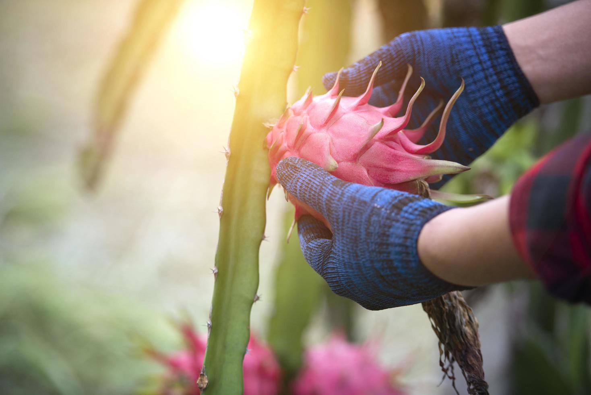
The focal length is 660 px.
Say whether the glove cuff at x=507, y=74 is located less than 1000 mm from the camera that shot this.
A) No
B) Yes
B) Yes
How far away from the viewer does the surface at x=396, y=200 sit?
A) 181 mm
B) 86 mm
C) 378 mm
D) 41 mm
C) 378 mm
How far from the glove cuff at x=507, y=74 is the surface at x=511, y=59? Roughly is fine.
12 mm.
Give me the depth of the blue knit glove at x=441, y=79.
A) 998 mm
B) 1890 mm
C) 527 mm
C) 527 mm
Range to the surface at x=511, y=59?
A) 156 mm
B) 521 mm
C) 285 mm
B) 521 mm
What distance is the surface at x=430, y=99 from the camera at?
A) 545 mm
B) 1146 mm
C) 259 mm
D) 123 mm
A) 545 mm
